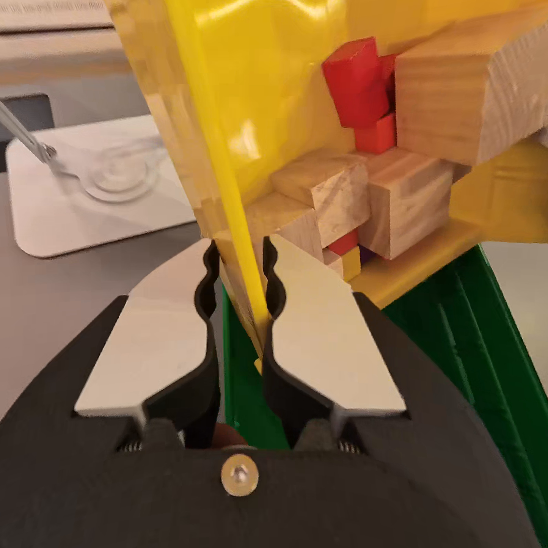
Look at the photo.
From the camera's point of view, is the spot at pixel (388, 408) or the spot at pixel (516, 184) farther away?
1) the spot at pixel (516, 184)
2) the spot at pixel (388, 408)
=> 1
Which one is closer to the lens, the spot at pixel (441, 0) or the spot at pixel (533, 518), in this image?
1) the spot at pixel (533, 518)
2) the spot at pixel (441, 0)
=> 2
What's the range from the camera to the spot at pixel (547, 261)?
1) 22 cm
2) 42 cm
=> 2
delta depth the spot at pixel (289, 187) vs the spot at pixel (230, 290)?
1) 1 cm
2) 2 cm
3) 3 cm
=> 3
